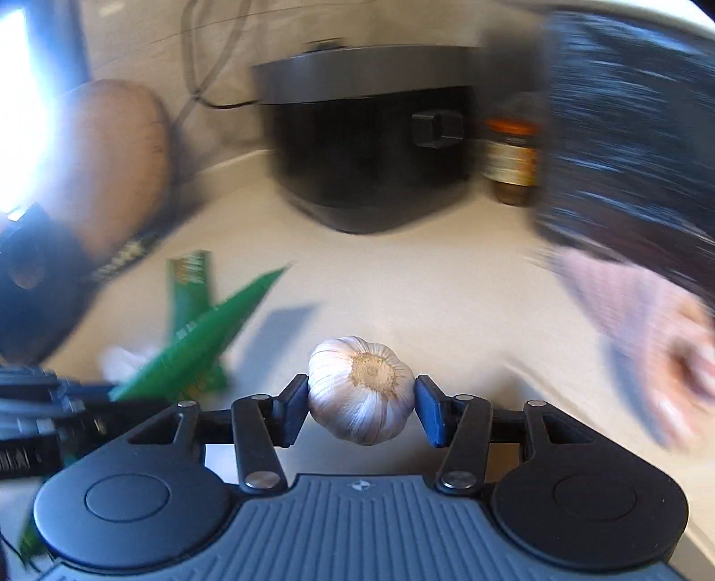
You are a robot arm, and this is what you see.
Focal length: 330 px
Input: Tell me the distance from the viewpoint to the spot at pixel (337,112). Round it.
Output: about 0.29 m
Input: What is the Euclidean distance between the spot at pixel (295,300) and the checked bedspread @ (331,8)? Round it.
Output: checked bedspread not found
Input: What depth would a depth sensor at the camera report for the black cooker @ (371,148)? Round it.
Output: about 0.31 m
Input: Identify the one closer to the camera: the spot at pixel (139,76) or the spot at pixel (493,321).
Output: the spot at pixel (493,321)
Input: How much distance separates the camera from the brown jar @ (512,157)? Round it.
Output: about 0.36 m
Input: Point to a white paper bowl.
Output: no white paper bowl visible
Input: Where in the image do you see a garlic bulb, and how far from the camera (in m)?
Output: (361,389), 0.12 m
